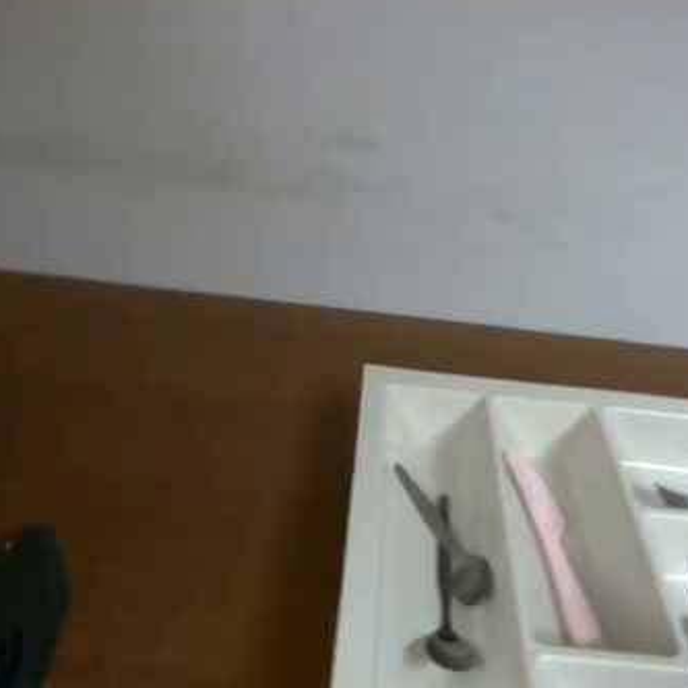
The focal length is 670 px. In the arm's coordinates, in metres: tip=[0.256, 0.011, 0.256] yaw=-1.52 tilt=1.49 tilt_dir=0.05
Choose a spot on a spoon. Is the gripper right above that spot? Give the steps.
Spoon: at (453, 649)
Spot straight below the gripper: below the image
Offset right in the image ~ 0.066 m
Offset up in the image ~ 0.150 m
Image right, in the arm's axes = (cos(yaw), sin(yaw)) = (cos(-1.52), sin(-1.52)) = (0.051, -0.999)
Image up, in the arm's axes = (-sin(yaw), cos(yaw)) = (0.999, 0.051)
Move = offset right * image right + offset up * image up = 0.066 * (0.051, -0.999) + 0.150 * (0.999, 0.051) = (0.153, -0.058) m
New position = tip + move = (0.256, 0.011) + (0.153, -0.058) = (0.409, -0.047) m
Distance to move = sqrt(0.153**2 + (-0.058)**2) = 0.164 m
Lined up (within 0.02 m)? 0.164 >= 0.02, so no
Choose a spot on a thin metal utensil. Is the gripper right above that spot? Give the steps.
Thin metal utensil: at (472, 575)
Spot straight below the gripper: below the image
Offset right in the image ~ 0.080 m
Offset up in the image ~ 0.197 m
Image right, in the arm's axes = (cos(yaw), sin(yaw)) = (cos(-1.52), sin(-1.52)) = (0.051, -0.999)
Image up, in the arm's axes = (-sin(yaw), cos(yaw)) = (0.999, 0.051)
Move = offset right * image right + offset up * image up = 0.080 * (0.051, -0.999) + 0.197 * (0.999, 0.051) = (0.201, -0.070) m
New position = tip + move = (0.256, 0.011) + (0.201, -0.070) = (0.457, -0.059) m
Distance to move = sqrt(0.201**2 + (-0.070)**2) = 0.213 m
Lined up (within 0.02 m)? 0.213 >= 0.02, so no
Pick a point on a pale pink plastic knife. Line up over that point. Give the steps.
Pale pink plastic knife: at (581, 627)
Spot straight below the gripper: below the image
Offset right in the image ~ 0.145 m
Offset up in the image ~ 0.176 m
Image right, in the arm's axes = (cos(yaw), sin(yaw)) = (cos(-1.52), sin(-1.52)) = (0.051, -0.999)
Image up, in the arm's axes = (-sin(yaw), cos(yaw)) = (0.999, 0.051)
Move = offset right * image right + offset up * image up = 0.145 * (0.051, -0.999) + 0.176 * (0.999, 0.051) = (0.183, -0.136) m
New position = tip + move = (0.256, 0.011) + (0.183, -0.136) = (0.439, -0.125) m
Distance to move = sqrt(0.183**2 + (-0.136)**2) = 0.228 m
Lined up already (within 0.02 m)? 0.228 >= 0.02, so no
